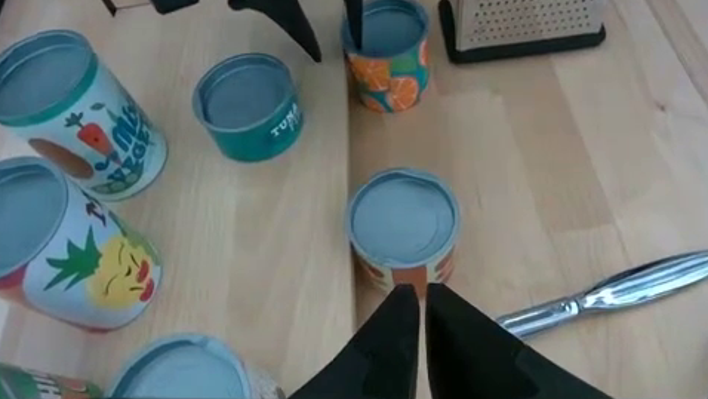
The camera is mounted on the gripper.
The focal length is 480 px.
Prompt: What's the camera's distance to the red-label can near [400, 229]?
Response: 275 mm

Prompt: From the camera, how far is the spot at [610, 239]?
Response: 302 mm

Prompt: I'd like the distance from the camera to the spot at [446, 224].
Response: 268 mm

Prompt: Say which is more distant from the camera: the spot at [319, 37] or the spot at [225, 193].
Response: The spot at [319, 37]

